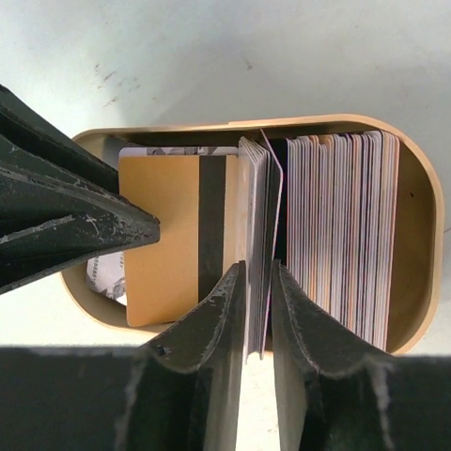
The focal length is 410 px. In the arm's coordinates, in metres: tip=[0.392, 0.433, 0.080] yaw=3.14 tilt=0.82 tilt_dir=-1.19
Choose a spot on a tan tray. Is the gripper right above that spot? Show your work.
Tan tray: at (420, 196)
Spot straight below the gripper: (304, 241)
Error right in the image ~ 0.055 m
Error up in the image ~ 0.027 m
Image right, in the arm's axes = (cos(yaw), sin(yaw)) = (cos(3.14), sin(3.14)) = (-1.000, 0.002)
Image up, in the arm's axes = (-sin(yaw), cos(yaw)) = (-0.002, -1.000)
Move = error right * image right + error up * image up = 0.055 * (-1.000, 0.002) + 0.027 * (-0.002, -1.000) = (-0.055, -0.027) m
Goal = tip + move = (0.392, 0.433) + (-0.055, -0.027) = (0.337, 0.406) m
Length of the move = sqrt((-0.055)**2 + (-0.027)**2) = 0.061 m
Lined up (within 0.02 m)? 0.061 >= 0.02, so no
